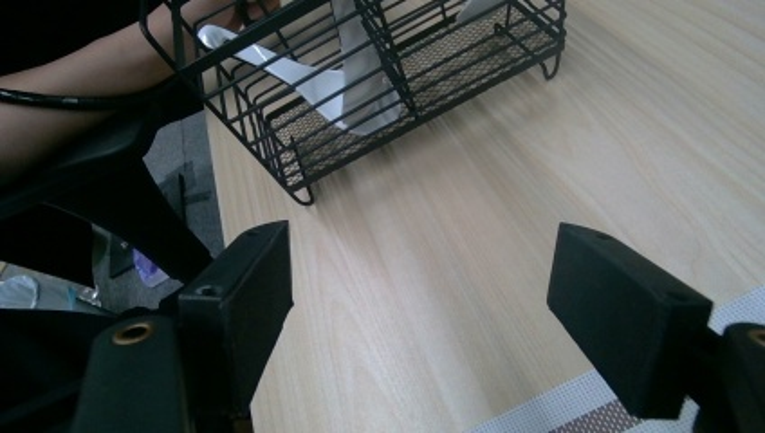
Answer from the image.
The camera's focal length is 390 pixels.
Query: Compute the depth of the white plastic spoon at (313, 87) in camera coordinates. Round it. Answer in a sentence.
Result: Along the camera's viewing axis, the white plastic spoon at (313, 87) is 25 centimeters out.
